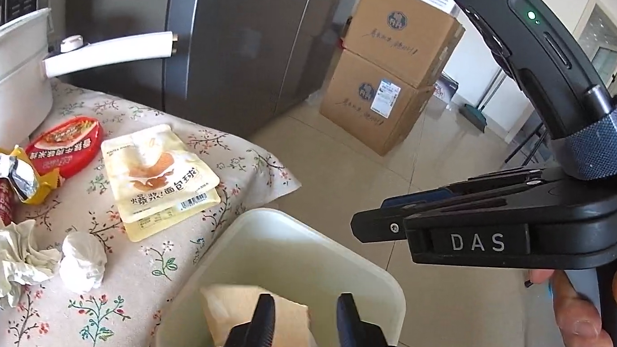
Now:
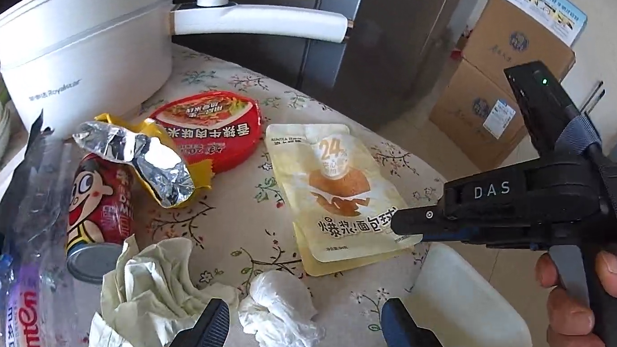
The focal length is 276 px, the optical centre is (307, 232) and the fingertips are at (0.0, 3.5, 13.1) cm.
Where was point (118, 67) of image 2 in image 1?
[7, 111]
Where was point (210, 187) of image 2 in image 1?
[58, 187]
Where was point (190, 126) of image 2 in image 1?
[54, 147]
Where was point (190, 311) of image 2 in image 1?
[27, 261]
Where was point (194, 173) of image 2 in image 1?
[47, 179]
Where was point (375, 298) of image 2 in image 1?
[160, 250]
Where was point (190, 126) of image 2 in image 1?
[54, 148]
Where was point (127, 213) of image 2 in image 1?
[4, 209]
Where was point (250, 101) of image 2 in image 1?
[95, 121]
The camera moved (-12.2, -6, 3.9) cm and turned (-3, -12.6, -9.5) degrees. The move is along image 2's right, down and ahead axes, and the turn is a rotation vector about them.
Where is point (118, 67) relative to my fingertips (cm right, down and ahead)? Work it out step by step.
Match in image 1: (7, 111)
Lens distortion: too large to triangulate
Depth ≈ 17.9 cm
Right of the camera ≈ -17.8 cm
Down from the camera ≈ -15.6 cm
Offset = (right, down, depth) - fingertips = (-17.8, -15.6, 17.9) - (0.0, 3.5, 13.1) = (-17.8, -19.1, 4.8) cm
Would the fingertips close on that exact spot? no
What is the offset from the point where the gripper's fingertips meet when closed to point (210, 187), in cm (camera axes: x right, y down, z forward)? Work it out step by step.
Match in image 1: (58, 187)
Lens distortion: too large to triangulate
Depth ≈ 19.6 cm
Right of the camera ≈ -7.2 cm
Down from the camera ≈ -3.4 cm
Offset = (right, down, depth) - fingertips = (-7.2, -3.4, 19.6) - (0.0, 3.5, 13.1) = (-7.2, -6.9, 6.5) cm
Would the fingertips close on that exact spot? no
